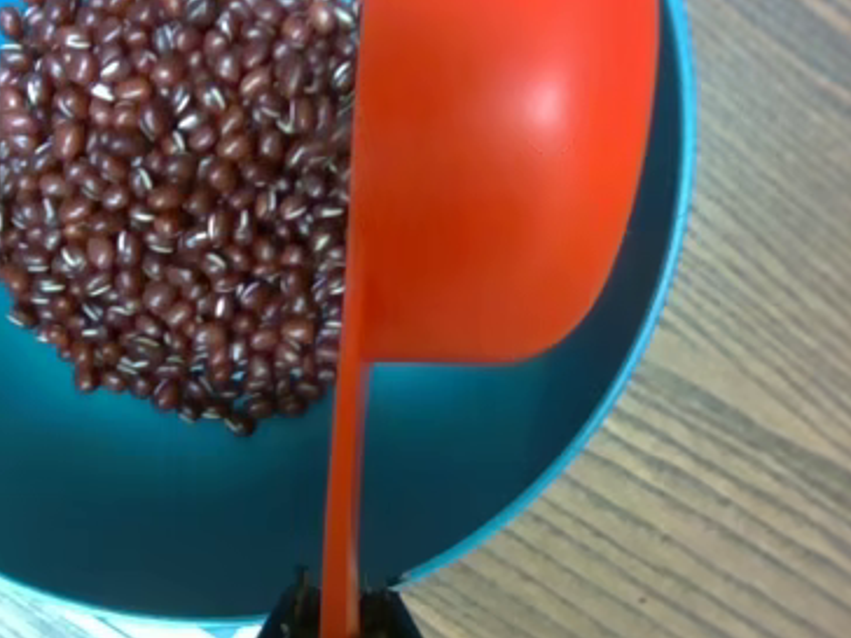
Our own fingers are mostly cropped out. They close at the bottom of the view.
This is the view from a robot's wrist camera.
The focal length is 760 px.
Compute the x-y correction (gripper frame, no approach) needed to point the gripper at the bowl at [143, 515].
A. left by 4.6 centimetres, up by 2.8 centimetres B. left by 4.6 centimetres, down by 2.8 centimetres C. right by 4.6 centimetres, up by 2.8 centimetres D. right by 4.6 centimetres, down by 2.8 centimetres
B. left by 4.6 centimetres, down by 2.8 centimetres
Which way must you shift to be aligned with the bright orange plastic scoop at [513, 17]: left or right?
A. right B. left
A. right
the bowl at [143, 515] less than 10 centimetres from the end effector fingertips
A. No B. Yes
B. Yes
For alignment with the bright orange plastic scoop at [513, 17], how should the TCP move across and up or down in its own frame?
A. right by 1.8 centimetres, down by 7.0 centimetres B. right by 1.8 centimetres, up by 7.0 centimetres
B. right by 1.8 centimetres, up by 7.0 centimetres
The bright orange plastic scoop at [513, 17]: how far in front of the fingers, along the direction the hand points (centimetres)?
2.3 centimetres.
